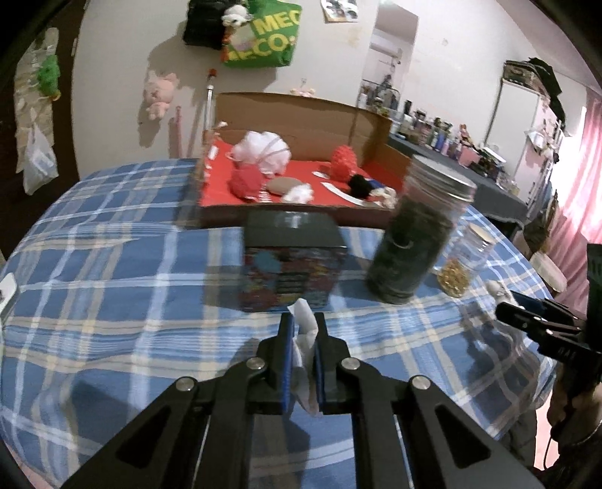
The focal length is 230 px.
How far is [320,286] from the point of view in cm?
16.7

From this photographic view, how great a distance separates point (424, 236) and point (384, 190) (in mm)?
200

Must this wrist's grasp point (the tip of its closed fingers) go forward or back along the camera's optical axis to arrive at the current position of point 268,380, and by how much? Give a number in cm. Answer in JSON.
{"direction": "back", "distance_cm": 5.5}

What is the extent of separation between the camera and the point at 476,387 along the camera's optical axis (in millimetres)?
138

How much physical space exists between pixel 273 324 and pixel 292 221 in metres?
0.076

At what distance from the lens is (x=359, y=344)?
165 mm

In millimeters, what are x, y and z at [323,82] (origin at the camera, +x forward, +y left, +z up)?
(978, -117, 976)

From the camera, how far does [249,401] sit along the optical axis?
65mm

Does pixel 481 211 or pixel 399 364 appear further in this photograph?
pixel 481 211

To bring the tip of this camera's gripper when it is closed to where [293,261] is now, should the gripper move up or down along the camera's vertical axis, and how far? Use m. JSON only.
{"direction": "up", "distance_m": 0.034}

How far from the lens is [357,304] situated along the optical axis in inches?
7.69

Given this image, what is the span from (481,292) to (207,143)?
0.427m

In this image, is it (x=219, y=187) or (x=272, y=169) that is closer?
(x=219, y=187)

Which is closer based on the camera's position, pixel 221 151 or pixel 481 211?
pixel 221 151

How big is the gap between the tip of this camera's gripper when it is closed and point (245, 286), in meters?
0.046

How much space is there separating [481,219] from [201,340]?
605mm

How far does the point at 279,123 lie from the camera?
0.390 m

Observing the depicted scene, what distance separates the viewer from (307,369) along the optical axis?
10.4 centimetres

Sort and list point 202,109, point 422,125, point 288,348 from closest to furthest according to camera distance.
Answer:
point 288,348 < point 202,109 < point 422,125

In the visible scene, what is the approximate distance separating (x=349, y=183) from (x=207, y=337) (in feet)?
1.022

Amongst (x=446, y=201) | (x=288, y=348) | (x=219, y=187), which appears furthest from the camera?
(x=219, y=187)

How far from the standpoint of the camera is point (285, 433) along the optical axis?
0.108m

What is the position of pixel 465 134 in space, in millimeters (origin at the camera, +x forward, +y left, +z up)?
(1218, -1235, 957)

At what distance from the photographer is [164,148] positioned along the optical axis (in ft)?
3.326

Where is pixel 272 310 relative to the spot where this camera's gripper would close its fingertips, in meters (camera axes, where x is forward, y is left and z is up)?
(0.045, 0.022, -0.004)

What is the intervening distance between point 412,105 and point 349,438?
167.2 cm

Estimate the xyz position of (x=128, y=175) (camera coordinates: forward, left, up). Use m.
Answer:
(0.326, 0.331, 0.164)
